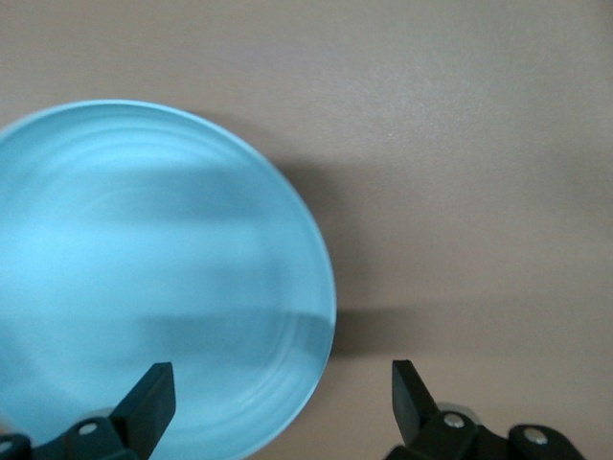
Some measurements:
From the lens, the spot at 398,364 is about 14 centimeters away.
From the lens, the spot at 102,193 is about 19 centimeters away.
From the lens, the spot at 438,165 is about 19 centimeters away.
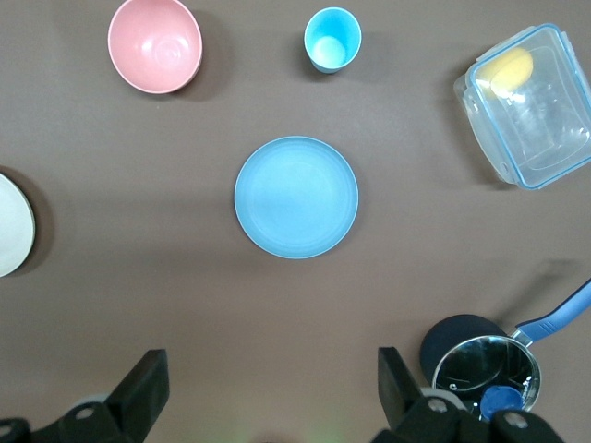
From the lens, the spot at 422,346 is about 63 centimeters away.
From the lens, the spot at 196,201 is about 60 centimeters away.
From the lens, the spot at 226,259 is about 62 centimeters away.
